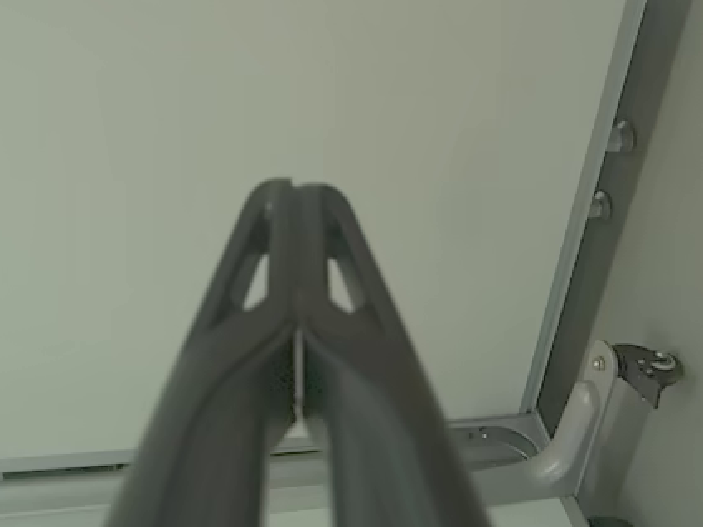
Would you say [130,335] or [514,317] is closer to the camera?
[130,335]

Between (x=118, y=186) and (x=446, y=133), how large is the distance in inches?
12.88

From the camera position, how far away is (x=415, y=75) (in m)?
0.761

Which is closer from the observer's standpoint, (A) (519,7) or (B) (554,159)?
(A) (519,7)

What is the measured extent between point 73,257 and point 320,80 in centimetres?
31.3

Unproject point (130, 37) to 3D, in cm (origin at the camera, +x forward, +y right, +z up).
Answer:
(68.4, -19.5, 19.8)

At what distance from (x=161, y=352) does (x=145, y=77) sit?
330mm

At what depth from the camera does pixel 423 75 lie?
0.763 m

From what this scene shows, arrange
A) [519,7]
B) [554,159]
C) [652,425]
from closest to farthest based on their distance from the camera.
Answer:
[519,7] < [554,159] < [652,425]

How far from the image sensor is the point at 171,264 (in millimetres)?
848

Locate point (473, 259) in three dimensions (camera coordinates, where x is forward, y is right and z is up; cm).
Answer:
(91.8, 13.1, 0.6)

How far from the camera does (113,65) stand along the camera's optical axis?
69.7 centimetres

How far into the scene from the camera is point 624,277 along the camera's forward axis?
96.3cm

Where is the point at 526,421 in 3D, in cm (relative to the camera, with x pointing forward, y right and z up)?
(108.7, 21.5, -19.4)

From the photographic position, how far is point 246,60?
2.362 feet

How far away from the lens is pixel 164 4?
26.48 inches

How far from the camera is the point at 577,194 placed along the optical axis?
888 millimetres

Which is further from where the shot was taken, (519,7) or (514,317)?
(514,317)

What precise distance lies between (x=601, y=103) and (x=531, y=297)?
25.1 cm

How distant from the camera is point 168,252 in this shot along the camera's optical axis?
2.743 feet

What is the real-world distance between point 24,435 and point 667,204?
2.486 feet

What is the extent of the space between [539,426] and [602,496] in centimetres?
10.2

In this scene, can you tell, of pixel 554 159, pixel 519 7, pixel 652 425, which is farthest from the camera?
pixel 652 425
